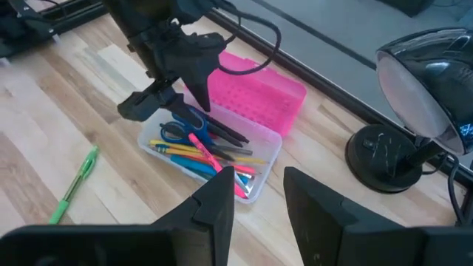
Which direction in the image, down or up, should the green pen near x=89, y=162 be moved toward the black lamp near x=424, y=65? Up.
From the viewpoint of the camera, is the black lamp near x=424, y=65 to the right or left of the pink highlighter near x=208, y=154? Right.
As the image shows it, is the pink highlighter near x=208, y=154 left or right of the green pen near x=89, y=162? Right.
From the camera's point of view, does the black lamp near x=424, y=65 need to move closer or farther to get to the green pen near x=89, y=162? Farther.
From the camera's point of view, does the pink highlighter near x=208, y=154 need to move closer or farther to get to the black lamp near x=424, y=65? Closer.
